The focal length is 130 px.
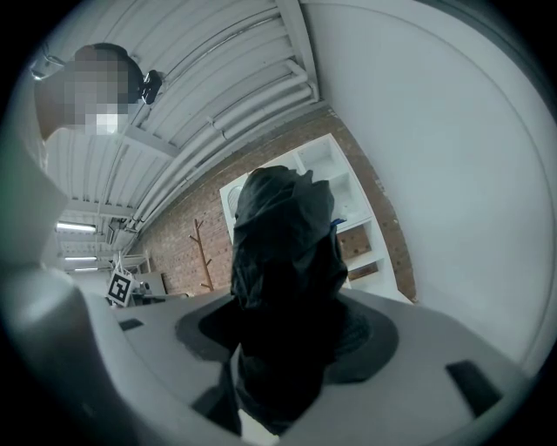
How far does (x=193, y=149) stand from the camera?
1.16 m

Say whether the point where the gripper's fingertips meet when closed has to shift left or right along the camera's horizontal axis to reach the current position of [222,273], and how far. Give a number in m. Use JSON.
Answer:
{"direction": "left", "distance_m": 0.680}

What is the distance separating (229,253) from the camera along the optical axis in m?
1.37

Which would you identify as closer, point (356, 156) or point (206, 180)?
point (356, 156)

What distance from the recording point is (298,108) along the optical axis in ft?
3.71

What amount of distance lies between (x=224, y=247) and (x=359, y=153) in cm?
169.1

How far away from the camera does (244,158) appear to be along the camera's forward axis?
1430mm

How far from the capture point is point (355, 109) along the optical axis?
79.4 centimetres

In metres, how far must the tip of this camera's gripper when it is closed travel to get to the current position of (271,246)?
0.05

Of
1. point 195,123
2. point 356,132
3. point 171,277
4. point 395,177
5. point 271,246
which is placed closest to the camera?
point 271,246

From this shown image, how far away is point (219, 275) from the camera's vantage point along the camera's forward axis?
139.7 cm

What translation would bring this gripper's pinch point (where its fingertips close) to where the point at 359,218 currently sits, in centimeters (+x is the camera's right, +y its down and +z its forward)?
(47.8, -7.1, 62.9)

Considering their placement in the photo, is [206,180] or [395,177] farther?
[206,180]

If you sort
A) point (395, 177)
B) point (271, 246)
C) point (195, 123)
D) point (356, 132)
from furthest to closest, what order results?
point (195, 123) > point (356, 132) > point (395, 177) > point (271, 246)

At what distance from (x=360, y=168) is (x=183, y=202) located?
2346mm

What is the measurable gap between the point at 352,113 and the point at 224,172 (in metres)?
1.50

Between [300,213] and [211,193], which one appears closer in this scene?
[300,213]

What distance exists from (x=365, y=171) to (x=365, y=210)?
1.753 feet

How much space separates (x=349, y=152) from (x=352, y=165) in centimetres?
13.2

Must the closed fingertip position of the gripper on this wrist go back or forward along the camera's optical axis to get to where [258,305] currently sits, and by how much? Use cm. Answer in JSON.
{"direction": "back", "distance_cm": 3.5}

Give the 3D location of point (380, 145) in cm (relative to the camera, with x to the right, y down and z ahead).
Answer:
(73.1, -55.7, 75.6)

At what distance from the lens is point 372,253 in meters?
0.81

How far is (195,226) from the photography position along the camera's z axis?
1.02 meters

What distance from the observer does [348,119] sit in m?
0.99

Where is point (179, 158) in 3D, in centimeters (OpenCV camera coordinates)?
(-116.6, -72.2, 119.4)

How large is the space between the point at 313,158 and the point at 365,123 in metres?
0.52

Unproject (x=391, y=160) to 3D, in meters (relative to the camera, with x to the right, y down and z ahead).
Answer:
(0.775, -0.429, 0.723)
